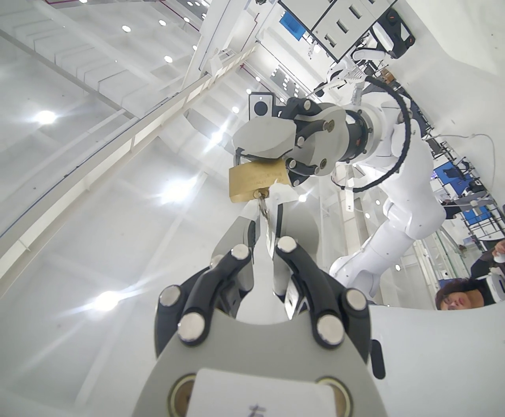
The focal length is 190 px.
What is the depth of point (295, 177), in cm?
20.3
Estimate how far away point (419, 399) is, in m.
0.298
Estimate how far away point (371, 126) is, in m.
0.241
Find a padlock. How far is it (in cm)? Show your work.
Location: (256, 178)
Edge pixels: (229, 187), (286, 170)
Apparent size = sqrt((286 - 229)^2 + (187 - 170)^2) = 59 px
Actual size ≈ 4.7 cm
Distance = focal length * actual size / apparent size = 190 * 4.7 / 59 = 15.1 cm
